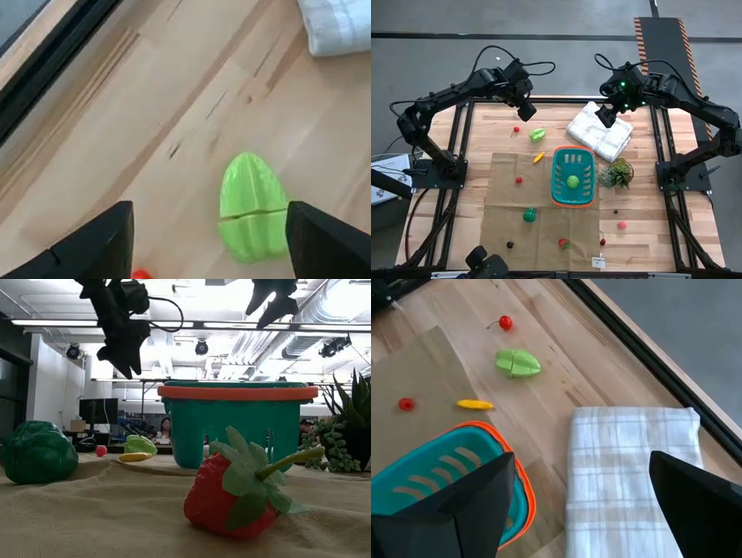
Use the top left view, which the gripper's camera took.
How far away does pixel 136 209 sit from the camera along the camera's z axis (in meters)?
0.287

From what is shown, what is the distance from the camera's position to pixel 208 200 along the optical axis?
11.49 inches

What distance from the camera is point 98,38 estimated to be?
0.987 ft

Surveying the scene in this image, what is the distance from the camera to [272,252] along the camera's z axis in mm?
255

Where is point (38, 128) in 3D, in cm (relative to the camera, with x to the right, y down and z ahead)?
(-11.2, -0.8, 28.9)

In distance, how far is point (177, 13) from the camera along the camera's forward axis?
1.012 ft

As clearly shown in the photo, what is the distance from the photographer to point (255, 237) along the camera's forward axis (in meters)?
0.255

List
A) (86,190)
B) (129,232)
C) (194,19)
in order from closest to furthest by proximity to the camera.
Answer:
1. (129,232)
2. (86,190)
3. (194,19)

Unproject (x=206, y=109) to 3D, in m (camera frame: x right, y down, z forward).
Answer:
(0.016, -0.023, 0.301)

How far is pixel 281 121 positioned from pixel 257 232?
0.095 m

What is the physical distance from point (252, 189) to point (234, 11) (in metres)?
0.146

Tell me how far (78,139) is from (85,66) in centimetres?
5.7

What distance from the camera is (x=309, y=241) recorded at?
9.1cm

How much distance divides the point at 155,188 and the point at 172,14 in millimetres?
138

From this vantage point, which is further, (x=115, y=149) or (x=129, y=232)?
(x=115, y=149)

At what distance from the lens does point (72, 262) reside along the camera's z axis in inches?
2.69

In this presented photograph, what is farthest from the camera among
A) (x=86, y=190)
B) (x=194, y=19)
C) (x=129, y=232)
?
(x=194, y=19)

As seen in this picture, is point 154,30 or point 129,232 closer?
point 129,232

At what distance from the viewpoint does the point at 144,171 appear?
0.955 feet

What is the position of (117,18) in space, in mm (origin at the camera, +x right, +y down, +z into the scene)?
(-54, -95, 304)

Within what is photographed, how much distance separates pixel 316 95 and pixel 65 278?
283 millimetres

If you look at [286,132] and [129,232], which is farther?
[286,132]

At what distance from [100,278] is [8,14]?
1.344 meters
